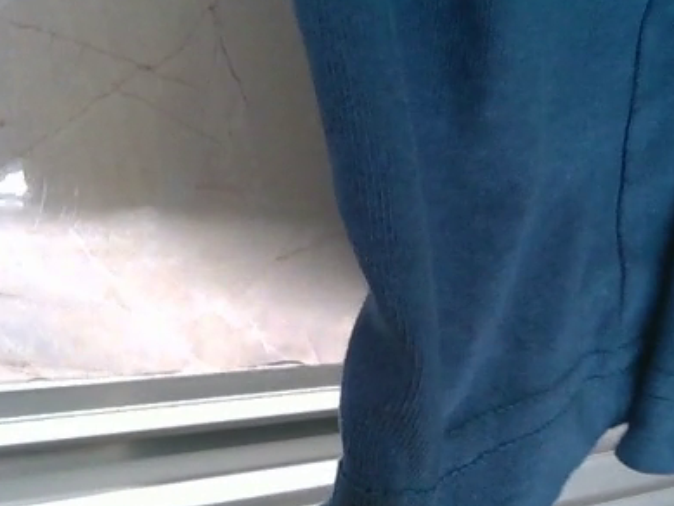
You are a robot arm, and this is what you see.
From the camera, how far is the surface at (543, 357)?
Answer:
~0.155 m
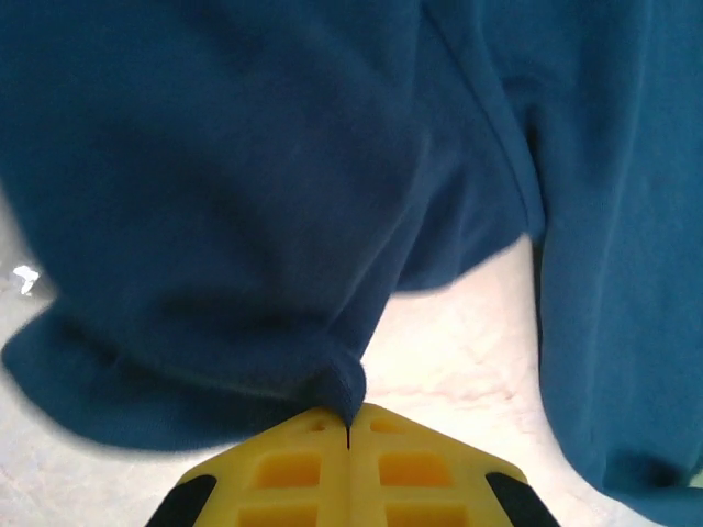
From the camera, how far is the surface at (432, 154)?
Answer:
~0.130 m
